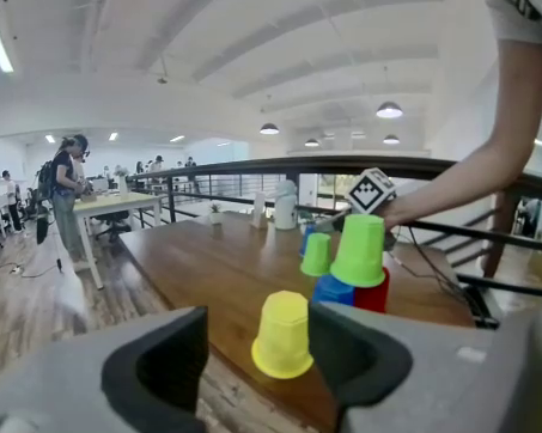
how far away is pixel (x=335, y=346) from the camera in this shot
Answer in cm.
~6.6 cm

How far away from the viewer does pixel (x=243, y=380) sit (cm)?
~16.8 cm

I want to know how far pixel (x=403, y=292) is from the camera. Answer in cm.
~29.3 cm

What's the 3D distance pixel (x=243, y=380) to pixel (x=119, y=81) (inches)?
~190.3 in

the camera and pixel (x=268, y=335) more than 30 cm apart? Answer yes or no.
no

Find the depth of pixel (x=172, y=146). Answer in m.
~4.397 m

